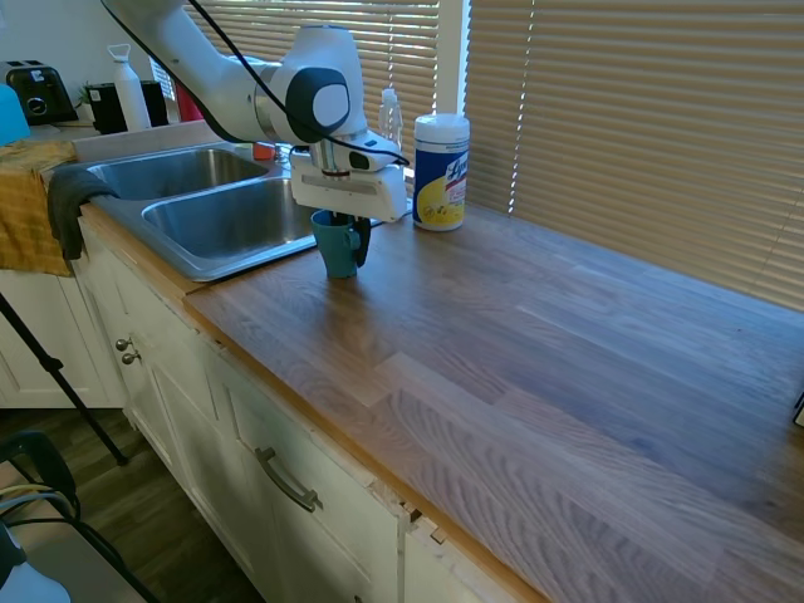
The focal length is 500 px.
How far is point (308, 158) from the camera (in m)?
0.750
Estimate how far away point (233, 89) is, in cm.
58.9
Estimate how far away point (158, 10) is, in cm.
42.8
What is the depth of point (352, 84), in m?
0.641
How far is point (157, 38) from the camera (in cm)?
50.1
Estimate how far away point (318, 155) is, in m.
0.688
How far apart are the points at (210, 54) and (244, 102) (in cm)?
6.5
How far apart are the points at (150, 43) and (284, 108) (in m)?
0.143
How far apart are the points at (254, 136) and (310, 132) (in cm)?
8.2
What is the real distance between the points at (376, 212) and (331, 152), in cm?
10.4
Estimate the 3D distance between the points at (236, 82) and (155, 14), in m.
0.156
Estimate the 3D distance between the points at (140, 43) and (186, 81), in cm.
5.9
